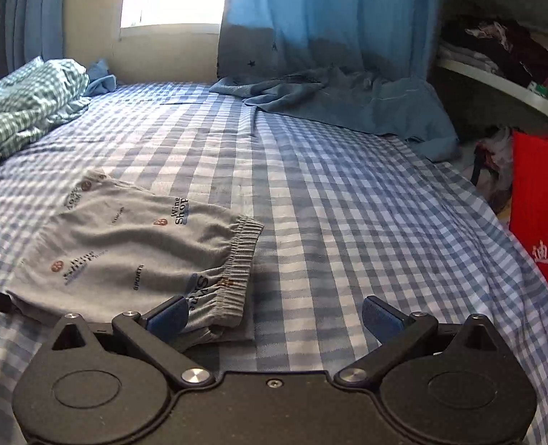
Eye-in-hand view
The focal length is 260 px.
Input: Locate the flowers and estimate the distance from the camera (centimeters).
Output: The camera can't see the flowers from here.
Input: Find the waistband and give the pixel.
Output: (236, 266)
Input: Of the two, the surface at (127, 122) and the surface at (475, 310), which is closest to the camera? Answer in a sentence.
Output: Looking at the surface at (127, 122) and the surface at (475, 310), what sits nearer the lens is the surface at (475, 310).
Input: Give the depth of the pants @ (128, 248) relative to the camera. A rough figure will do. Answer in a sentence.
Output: The z-distance from the camera to the pants @ (128, 248) is 26 centimeters.
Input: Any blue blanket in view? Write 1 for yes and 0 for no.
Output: 1
